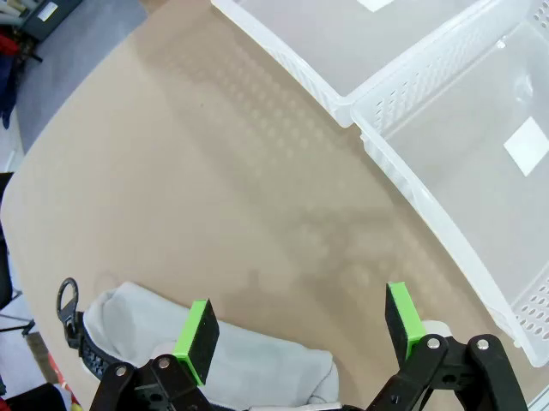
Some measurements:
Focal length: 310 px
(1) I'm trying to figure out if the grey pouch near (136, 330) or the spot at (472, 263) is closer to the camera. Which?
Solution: the spot at (472, 263)
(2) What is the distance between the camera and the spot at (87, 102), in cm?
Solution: 31.7 centimeters
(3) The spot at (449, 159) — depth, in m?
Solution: 0.225 meters
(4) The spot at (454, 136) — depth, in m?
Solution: 0.226 meters
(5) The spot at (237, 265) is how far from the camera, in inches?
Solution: 10.1 inches
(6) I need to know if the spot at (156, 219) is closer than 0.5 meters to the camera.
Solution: yes
